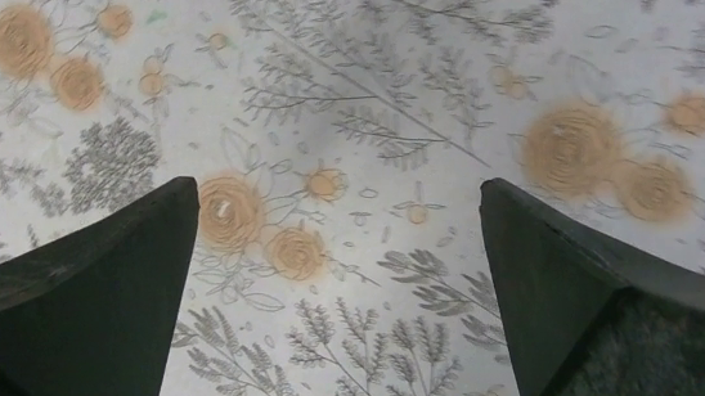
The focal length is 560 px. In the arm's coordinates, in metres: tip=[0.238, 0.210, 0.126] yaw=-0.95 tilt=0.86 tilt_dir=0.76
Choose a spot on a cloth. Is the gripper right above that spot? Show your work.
Cloth: pixel (345, 9)
Where the gripper would land: (381, 150)
Error right in the picture ~ -0.018 m
Error up in the picture ~ 0.068 m
Picture right, in the arm's axes = (cos(yaw), sin(yaw)) = (cos(-0.95), sin(-0.95)) = (0.582, -0.813)
Picture up, in the arm's axes = (-sin(yaw), cos(yaw)) = (0.813, 0.582)
Move = error right * picture right + error up * picture up = -0.018 * (0.582, -0.813) + 0.068 * (0.813, 0.582) = (0.045, 0.054) m
Target = tip + move = (0.238, 0.210) + (0.045, 0.054) = (0.283, 0.264) m
Length of the move = sqrt(0.045**2 + 0.054**2) = 0.070 m
Lined up (within 0.02 m)? 0.070 >= 0.02, so no
